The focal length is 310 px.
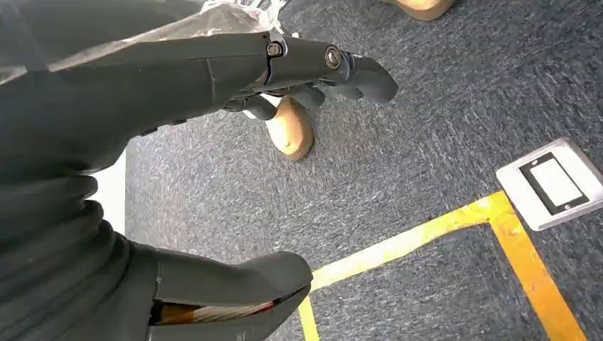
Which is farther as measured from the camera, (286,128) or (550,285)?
(286,128)

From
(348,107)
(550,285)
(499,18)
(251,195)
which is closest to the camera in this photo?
(550,285)

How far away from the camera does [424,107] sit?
621 millimetres

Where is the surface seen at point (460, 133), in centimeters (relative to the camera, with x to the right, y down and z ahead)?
(28.8, -7.2, 56.9)

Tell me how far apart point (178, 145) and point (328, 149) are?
2.357ft

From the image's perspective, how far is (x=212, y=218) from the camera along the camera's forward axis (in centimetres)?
98.0

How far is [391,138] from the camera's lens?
653 millimetres

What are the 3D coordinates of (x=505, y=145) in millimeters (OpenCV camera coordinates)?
(343, -46, 520)

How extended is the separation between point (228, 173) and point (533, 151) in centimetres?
78.6

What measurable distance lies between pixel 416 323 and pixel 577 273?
0.853 ft

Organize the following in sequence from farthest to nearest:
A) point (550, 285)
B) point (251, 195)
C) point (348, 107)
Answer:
point (251, 195) → point (348, 107) → point (550, 285)

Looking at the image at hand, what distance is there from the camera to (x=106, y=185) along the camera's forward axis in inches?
56.41

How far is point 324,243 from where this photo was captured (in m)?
0.707

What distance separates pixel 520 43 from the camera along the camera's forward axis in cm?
53.7

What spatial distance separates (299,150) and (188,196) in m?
0.533

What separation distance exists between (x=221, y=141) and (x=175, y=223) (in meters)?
0.354

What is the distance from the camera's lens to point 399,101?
2.153 ft

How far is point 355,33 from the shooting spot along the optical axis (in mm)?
762

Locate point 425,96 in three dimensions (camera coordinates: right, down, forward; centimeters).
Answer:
(24.4, -15.6, 62.4)

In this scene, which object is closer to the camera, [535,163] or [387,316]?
[535,163]

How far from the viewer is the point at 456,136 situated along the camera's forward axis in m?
0.572

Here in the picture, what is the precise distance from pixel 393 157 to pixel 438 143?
0.305 feet
